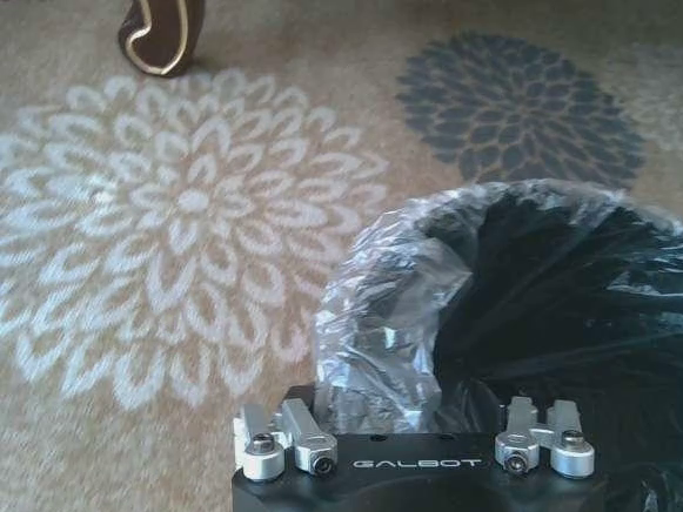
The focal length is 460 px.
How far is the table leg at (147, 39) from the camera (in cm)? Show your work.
True span ≈ 9.2 cm
Endpoints: (118, 39), (198, 39)
Span in pixels = 198 - 118 = 80 px
Distance from the camera = focal length × true span / span in pixels = 460 × 9.2 / 80 = 52.9 cm
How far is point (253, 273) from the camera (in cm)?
46.4
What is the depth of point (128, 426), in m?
0.37
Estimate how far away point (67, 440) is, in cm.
36.0
